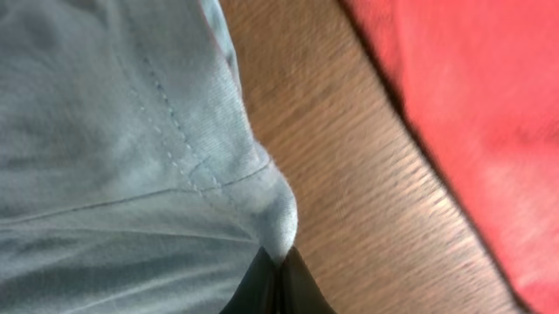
**Question:** What's the lateral misalignment of the cloth near (148, 201) relative to the jaws?
**Answer:** 1.6 inches left.

**Question:** how far up or down should you move the gripper, in its own frame, to line up on the cloth near (148, 201)?
**Answer:** 0.8 inches up.

